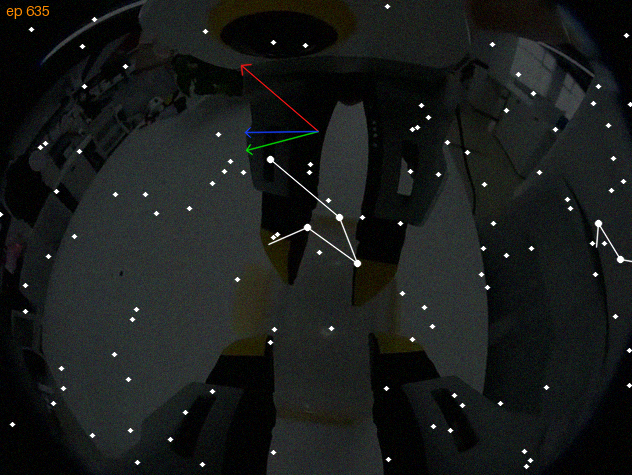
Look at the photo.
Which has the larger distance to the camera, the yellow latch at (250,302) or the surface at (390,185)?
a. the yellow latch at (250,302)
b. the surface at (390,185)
a. the yellow latch at (250,302)
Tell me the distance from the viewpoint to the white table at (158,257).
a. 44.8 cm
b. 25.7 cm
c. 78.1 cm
b. 25.7 cm
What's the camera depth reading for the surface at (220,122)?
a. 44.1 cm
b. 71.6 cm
a. 44.1 cm
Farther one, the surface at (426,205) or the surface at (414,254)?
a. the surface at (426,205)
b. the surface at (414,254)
b. the surface at (414,254)
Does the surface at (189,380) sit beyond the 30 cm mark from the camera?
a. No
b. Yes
a. No
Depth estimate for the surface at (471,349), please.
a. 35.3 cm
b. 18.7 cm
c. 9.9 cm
b. 18.7 cm
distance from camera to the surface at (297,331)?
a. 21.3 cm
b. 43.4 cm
a. 21.3 cm
